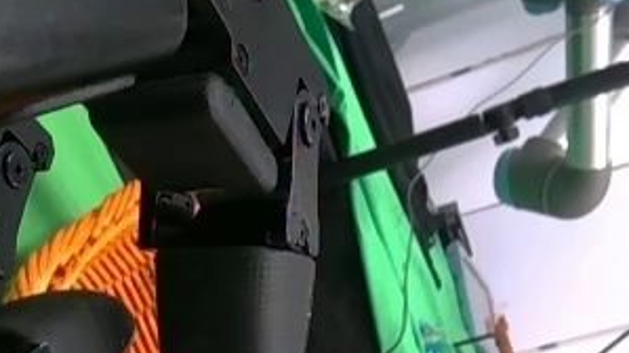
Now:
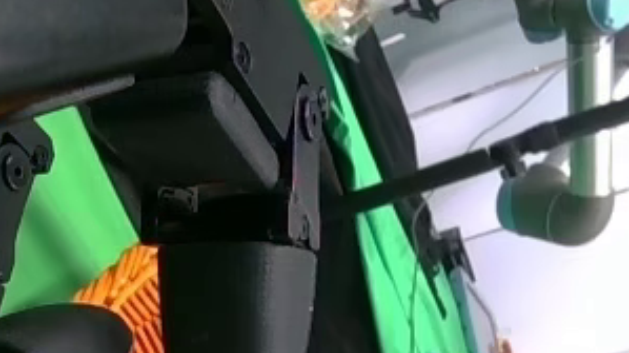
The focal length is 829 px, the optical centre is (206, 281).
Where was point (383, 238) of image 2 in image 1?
[378, 207]
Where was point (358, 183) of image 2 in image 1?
[353, 150]
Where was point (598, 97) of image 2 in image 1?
[595, 67]
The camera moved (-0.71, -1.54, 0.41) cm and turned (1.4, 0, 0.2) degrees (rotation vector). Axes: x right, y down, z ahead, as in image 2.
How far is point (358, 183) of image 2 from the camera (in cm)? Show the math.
Same point in image 1: (353, 150)
Lens distortion: small
Corrected for the turn = (353, 150) rotated by (-1.4, 0, -0.2) degrees = (352, 170)
Disparity in y = 170 - 183 = -13 px
Pixels from centre = 170 - 281 = -111 px
Depth = (focal length × move down - pixels from centre × move ahead) / disparity = (829 × (-1.54) - (-111) × 0.41) / (-13) = (-1276.66 - (-45.51)) / (-13) = -1231.15 / (-13) = 94.7 cm
